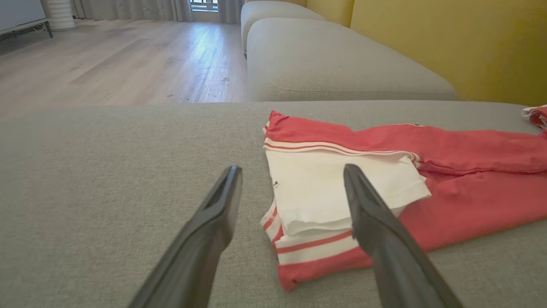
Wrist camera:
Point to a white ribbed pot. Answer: (59, 8)
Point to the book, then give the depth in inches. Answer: book not found
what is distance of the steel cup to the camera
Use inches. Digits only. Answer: steel cup not found
